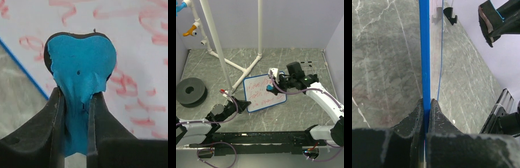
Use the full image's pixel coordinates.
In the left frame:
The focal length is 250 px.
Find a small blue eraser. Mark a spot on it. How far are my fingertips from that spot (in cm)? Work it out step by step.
Where the fingertips would meet: at (80, 94), depth ≈ 14.9 cm
Small blue eraser: at (80, 61), depth ≈ 12.6 cm
Forward = object depth - fingertip depth = 12.6 - 14.9 = -2.3 cm
Right of the fingertips ≈ 0.1 cm
Down from the fingertips ≈ -1.9 cm
Total distance = √(forward² + right² + down²) = √((-2.3)² + 0.1² + (-1.9)²) = 3.0 cm
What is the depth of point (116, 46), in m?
0.203
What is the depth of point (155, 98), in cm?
21.8
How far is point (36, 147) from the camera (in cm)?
6.7
